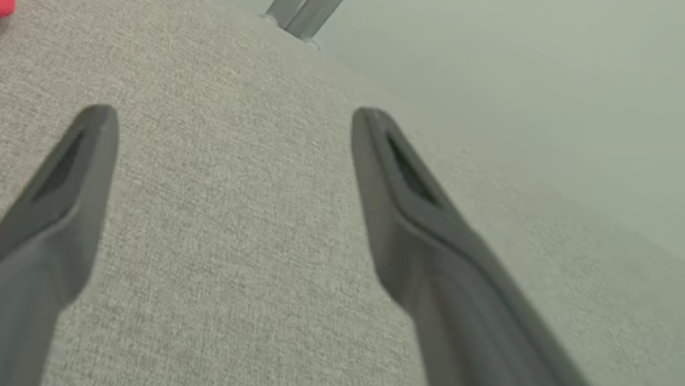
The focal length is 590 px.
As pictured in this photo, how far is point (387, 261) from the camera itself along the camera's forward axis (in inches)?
3.60

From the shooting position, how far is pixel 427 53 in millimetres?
832

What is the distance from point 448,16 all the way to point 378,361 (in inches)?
23.92

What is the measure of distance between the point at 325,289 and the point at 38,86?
0.537 feet

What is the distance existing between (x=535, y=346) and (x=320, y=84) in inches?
14.79

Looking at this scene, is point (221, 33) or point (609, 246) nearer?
point (221, 33)

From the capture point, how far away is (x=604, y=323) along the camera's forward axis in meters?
0.447

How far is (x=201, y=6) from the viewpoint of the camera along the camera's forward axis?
0.403 m

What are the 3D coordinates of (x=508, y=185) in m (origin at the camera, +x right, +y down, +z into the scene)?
(0.131, -0.009, 0.523)

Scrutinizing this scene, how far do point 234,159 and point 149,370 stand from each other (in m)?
0.124

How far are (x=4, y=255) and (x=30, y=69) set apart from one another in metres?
0.220

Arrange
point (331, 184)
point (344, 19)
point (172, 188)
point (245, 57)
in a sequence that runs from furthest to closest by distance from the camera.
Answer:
point (344, 19) → point (245, 57) → point (331, 184) → point (172, 188)

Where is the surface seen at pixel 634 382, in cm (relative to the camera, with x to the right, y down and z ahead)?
(17.4, 11.2, 42.2)

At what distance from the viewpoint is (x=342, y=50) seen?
32.11 inches

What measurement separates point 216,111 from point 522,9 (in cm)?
59.7

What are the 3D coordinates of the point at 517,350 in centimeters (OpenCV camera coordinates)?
(1.9, 1.7, 7.3)

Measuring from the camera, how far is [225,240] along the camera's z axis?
0.879 ft

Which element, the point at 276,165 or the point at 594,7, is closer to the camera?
the point at 276,165

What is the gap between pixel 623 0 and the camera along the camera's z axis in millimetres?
805

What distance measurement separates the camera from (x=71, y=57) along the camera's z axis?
0.898ft

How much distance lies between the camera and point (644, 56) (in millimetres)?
870

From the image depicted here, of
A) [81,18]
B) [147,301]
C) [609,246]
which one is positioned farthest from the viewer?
[609,246]

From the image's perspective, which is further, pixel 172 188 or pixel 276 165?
pixel 276 165
